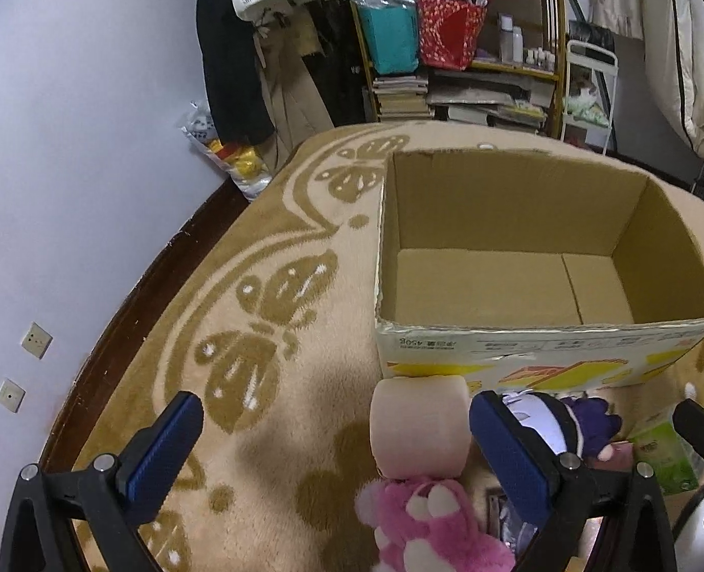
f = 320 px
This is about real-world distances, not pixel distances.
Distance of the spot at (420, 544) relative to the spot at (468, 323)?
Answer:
about 16.9 cm
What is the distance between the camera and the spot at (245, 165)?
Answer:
about 103.4 cm
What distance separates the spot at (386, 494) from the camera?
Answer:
about 15.2 cm
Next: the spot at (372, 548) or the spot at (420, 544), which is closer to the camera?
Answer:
the spot at (420, 544)
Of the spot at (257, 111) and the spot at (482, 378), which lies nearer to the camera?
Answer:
the spot at (482, 378)
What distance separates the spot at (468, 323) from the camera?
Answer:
about 24.1 cm
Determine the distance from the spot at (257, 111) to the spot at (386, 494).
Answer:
about 107.2 cm
